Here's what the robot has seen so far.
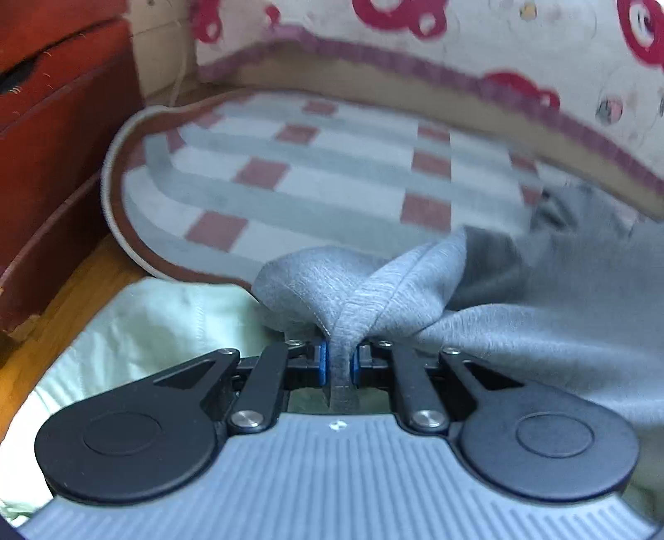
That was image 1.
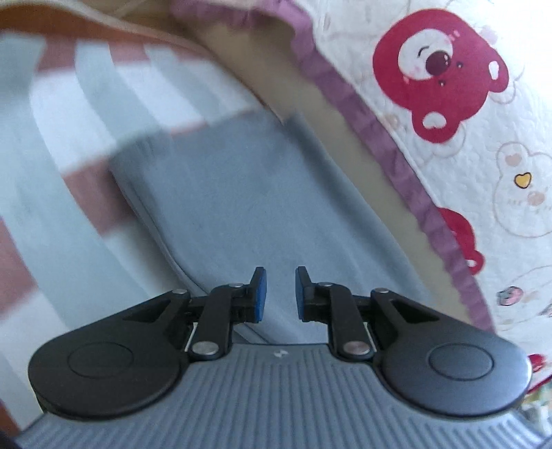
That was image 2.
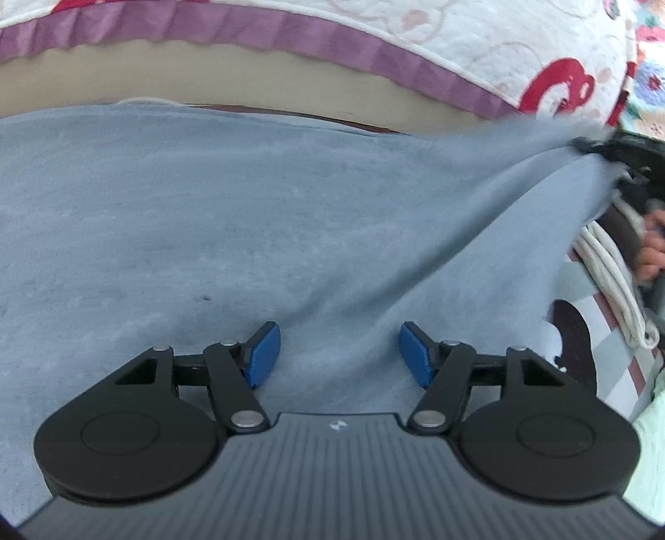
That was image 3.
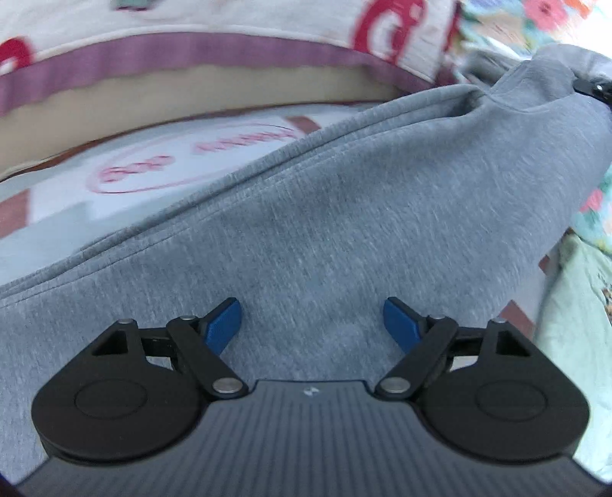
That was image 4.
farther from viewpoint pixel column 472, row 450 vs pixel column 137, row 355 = pixel column 137, row 355
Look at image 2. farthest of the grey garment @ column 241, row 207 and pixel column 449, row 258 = pixel column 449, row 258
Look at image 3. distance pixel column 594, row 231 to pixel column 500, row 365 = 0.42 m
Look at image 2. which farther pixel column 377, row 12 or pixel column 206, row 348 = pixel column 377, row 12
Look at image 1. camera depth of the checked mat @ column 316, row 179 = 0.42 m
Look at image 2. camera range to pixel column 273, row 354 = 0.06 m
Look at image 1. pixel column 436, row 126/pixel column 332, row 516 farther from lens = pixel column 436, row 126
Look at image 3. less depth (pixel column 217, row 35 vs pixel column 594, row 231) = pixel column 217, row 35
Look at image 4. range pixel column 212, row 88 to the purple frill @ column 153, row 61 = 0.10 m
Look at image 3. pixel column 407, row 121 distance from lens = 0.39 m
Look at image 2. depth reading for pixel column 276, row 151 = 0.36 m
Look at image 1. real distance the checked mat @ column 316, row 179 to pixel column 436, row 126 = 0.33 m
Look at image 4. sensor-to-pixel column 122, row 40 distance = 0.20 m
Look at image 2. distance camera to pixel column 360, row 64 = 0.35 m
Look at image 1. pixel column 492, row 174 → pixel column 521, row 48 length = 0.29 m
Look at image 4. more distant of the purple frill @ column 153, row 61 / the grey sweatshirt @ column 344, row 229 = the purple frill
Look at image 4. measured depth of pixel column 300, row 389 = 0.06 m
